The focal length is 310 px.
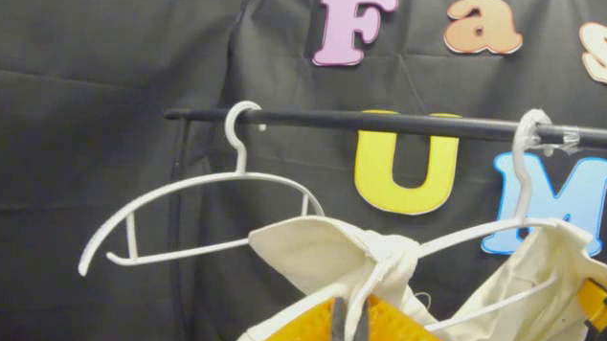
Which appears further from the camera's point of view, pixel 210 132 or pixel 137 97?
pixel 210 132

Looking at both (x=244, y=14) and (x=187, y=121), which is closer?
(x=187, y=121)

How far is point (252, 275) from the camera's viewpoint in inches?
38.65

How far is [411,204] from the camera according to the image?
787 millimetres

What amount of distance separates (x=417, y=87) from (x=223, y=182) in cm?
73.3

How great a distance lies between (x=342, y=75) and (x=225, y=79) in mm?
485

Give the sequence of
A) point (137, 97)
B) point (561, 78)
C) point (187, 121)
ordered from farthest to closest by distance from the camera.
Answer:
point (137, 97) > point (561, 78) > point (187, 121)

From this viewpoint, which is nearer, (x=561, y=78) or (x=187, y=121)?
(x=187, y=121)

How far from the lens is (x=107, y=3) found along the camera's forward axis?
70.1 cm

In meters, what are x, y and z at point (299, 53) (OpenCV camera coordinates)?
(-0.026, -0.491, 1.057)

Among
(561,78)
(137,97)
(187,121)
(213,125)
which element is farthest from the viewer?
(213,125)

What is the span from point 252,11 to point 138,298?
1.350 meters

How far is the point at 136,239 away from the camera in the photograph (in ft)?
2.908

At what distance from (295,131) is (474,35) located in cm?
67.2

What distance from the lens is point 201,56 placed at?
3.439 ft

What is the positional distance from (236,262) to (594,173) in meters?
1.147

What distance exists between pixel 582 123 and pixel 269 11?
4.046 feet

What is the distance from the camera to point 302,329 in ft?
0.361

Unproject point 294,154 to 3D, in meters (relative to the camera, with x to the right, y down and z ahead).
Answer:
(-0.030, -0.056, 0.973)

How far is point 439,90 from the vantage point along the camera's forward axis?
0.793m

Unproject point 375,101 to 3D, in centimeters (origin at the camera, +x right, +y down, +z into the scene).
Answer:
(22.1, -24.3, 90.1)

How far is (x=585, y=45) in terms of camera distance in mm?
517

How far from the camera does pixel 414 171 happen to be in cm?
80.9
